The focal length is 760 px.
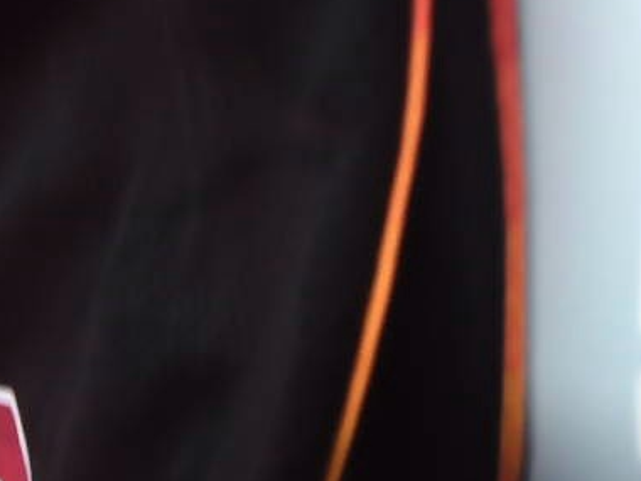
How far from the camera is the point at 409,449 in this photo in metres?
0.112

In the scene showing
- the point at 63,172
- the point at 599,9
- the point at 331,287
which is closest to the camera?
the point at 599,9

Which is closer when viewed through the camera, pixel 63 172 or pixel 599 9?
pixel 599 9

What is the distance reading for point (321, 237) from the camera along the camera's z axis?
11.4cm

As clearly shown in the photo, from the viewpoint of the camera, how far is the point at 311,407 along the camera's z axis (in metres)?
0.117

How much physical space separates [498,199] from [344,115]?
0.083 feet

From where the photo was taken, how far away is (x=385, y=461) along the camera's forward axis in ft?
0.373

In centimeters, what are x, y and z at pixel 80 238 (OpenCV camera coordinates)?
(-4.9, 0.0, 16.3)

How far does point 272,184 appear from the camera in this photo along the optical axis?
0.122 meters

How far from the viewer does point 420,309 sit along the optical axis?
0.108 meters

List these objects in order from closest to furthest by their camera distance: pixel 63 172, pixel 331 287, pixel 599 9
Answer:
pixel 599 9 < pixel 331 287 < pixel 63 172

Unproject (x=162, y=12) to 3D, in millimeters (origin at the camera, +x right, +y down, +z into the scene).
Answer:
(-27, -39, 133)

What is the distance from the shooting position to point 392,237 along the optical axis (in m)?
0.107

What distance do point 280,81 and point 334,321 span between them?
1.47 inches

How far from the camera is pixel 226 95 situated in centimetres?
12.6

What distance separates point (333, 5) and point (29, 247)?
0.096 m

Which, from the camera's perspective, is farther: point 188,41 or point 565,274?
point 188,41

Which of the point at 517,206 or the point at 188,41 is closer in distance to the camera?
the point at 517,206

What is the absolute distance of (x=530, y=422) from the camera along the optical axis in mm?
104

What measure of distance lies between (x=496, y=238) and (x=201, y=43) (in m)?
0.059

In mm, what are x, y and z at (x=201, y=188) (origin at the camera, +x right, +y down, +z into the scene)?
(-20, -9, 134)
